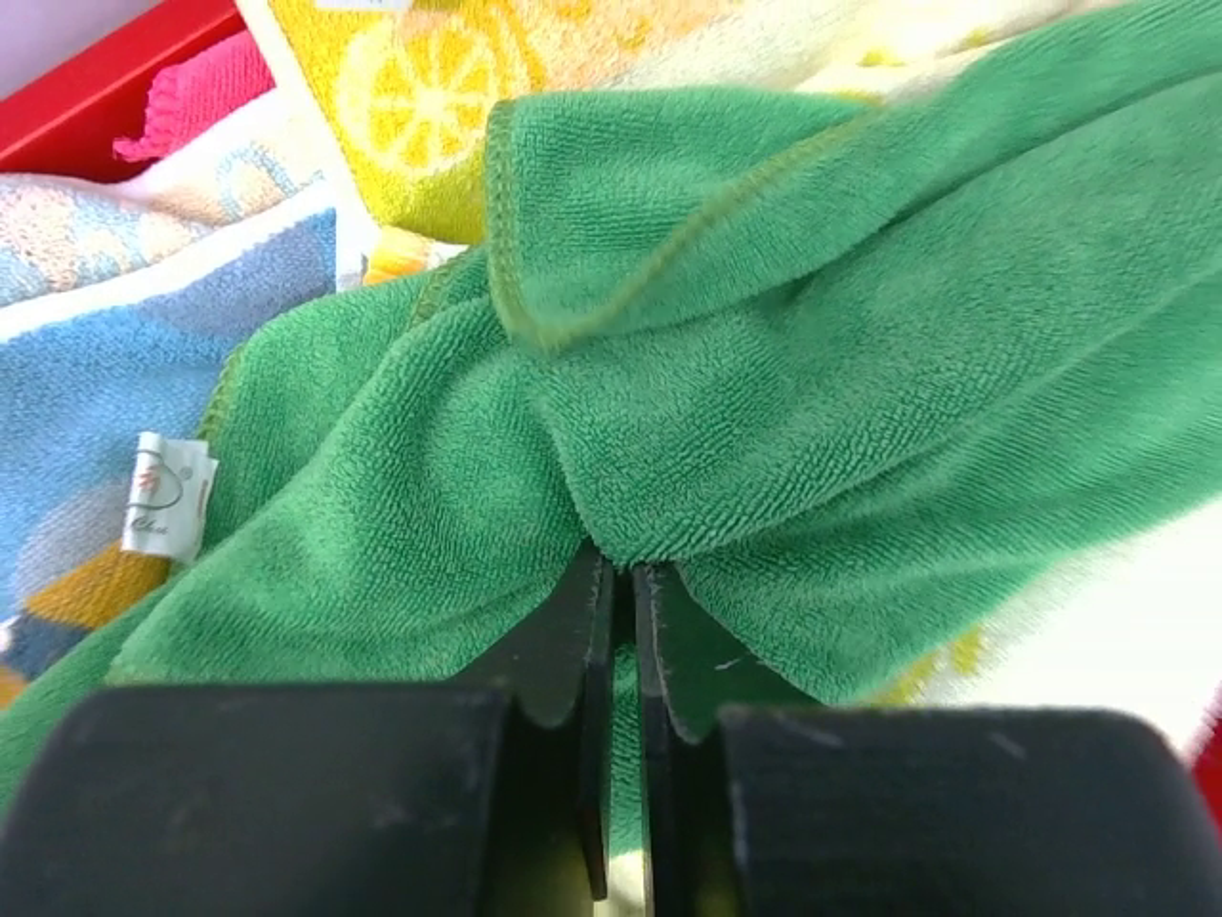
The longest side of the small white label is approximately 2.4 centimetres.
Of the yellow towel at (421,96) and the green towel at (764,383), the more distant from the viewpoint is the yellow towel.
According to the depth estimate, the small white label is 15.0 centimetres from the camera.
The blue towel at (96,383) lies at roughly 16.7 centimetres from the camera.
